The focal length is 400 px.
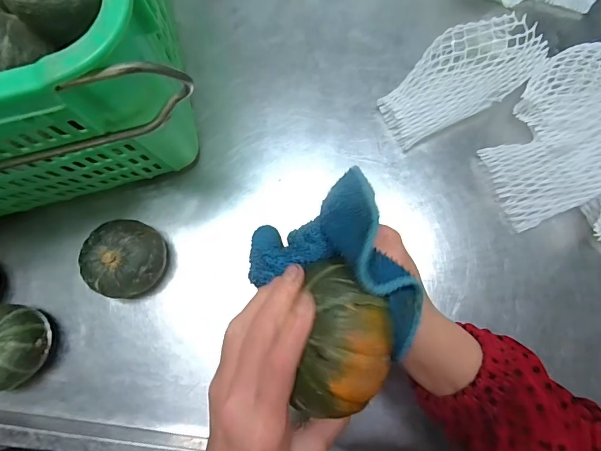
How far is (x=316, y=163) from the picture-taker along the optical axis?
550 mm

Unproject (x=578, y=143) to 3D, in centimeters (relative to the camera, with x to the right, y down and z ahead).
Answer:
(35.4, -10.5, 48.6)

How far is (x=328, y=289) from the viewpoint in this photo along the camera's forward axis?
250mm

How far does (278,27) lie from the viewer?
0.596m

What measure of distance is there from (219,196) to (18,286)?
0.934ft

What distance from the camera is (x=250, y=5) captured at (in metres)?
0.609

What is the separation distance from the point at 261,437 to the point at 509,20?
1.808 feet

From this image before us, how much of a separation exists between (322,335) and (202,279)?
1.066 feet

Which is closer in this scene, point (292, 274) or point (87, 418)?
point (292, 274)

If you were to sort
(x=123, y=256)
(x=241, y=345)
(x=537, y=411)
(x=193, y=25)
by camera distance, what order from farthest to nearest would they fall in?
(x=193, y=25) → (x=123, y=256) → (x=537, y=411) → (x=241, y=345)

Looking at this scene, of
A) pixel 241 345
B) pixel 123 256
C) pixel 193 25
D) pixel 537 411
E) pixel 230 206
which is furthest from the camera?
pixel 193 25

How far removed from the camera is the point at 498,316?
497 mm

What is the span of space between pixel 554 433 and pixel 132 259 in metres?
0.434

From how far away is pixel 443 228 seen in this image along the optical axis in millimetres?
524

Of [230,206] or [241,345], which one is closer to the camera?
[241,345]

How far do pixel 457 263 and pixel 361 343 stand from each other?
323 mm

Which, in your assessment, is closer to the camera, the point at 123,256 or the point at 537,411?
the point at 537,411

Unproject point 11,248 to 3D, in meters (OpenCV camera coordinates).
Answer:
(-0.390, 0.030, 0.562)

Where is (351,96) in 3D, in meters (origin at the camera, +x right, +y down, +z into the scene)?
(0.075, -0.189, 0.568)

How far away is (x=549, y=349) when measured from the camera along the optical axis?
49.7 cm

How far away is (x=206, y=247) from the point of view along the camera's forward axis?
1.770ft

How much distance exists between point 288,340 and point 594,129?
0.492 metres

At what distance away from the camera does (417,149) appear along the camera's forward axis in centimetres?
54.7
